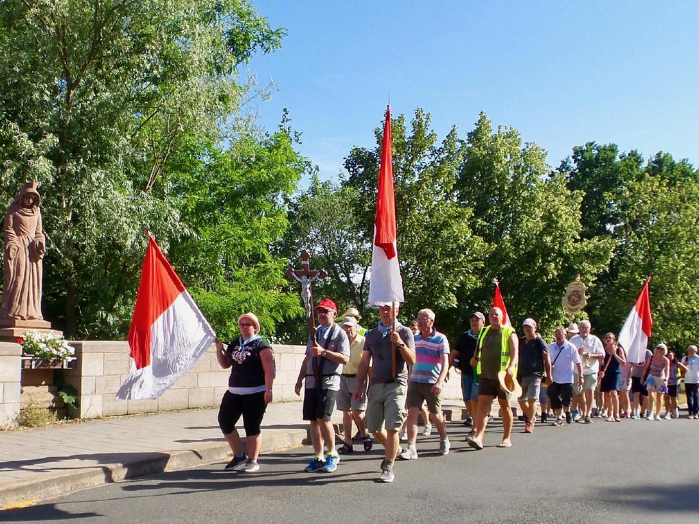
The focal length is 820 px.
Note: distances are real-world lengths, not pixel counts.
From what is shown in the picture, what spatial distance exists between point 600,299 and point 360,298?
47.5ft

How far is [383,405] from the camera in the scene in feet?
27.7

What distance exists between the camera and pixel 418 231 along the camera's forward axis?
30.4 metres

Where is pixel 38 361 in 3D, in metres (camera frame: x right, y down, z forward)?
(-4.46, 1.43, 11.71)

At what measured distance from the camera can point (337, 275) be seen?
172 ft

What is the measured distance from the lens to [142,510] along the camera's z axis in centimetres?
673

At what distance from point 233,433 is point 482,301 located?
32581 millimetres

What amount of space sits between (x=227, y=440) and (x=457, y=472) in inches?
102

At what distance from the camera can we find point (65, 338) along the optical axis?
21999 mm

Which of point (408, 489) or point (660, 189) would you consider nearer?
point (408, 489)

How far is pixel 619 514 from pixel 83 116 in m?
15.8

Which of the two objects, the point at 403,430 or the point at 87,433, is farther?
the point at 403,430

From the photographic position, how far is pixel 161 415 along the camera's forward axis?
44.1ft

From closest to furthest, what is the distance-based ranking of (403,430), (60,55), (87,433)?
(87,433) → (403,430) → (60,55)

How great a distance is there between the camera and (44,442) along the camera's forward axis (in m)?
9.87

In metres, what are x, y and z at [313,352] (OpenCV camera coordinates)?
(-0.38, 0.94, 8.53)

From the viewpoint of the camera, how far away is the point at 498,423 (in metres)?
15.5

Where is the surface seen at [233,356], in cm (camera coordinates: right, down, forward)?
(-122, 99, 860)

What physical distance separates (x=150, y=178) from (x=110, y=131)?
304 centimetres

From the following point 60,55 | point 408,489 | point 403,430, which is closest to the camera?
point 408,489

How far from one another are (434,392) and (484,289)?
31.0 meters

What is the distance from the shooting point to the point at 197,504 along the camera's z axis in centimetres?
697

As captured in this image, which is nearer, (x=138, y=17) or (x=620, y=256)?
(x=138, y=17)
